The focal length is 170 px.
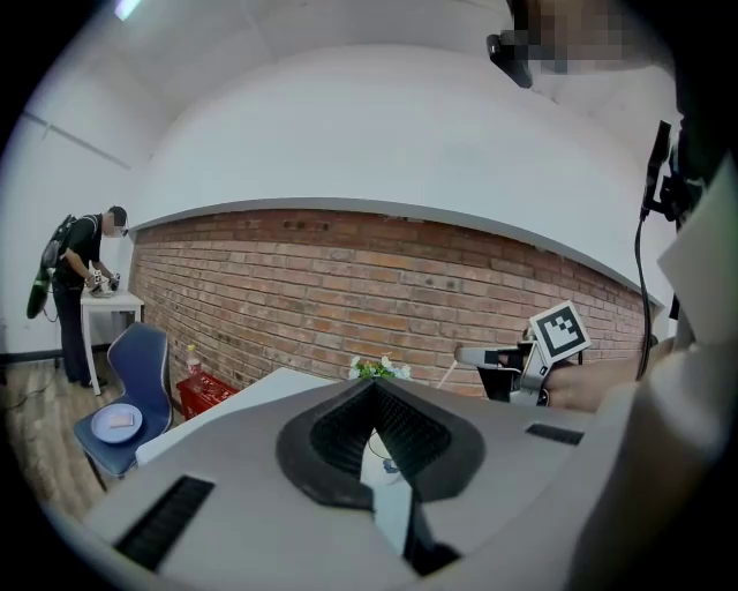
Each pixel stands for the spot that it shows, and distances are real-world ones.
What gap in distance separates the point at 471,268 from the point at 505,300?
0.203m

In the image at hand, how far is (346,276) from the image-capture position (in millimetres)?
674

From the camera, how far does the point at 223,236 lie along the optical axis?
29.73 inches

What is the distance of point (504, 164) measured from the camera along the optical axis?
0.489m

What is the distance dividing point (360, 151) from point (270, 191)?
0.381 metres

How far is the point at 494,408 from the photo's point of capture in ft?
0.201

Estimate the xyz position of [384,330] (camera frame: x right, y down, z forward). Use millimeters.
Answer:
(59, 139, 650)

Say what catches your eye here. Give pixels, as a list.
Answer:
- spoon (450, 371)
- white desk (102, 303)

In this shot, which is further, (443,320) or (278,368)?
(278,368)

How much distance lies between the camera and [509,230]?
51.8cm

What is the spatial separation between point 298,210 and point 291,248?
0.590 ft

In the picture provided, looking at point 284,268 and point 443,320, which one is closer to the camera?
point 443,320

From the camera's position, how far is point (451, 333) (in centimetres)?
62.3

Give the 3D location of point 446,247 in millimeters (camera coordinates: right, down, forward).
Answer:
(305, -183, 636)

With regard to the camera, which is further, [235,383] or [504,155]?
[235,383]

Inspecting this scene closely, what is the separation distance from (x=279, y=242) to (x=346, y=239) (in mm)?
311

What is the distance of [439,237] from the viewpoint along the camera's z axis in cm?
64.0

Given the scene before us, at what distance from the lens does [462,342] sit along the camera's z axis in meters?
0.616
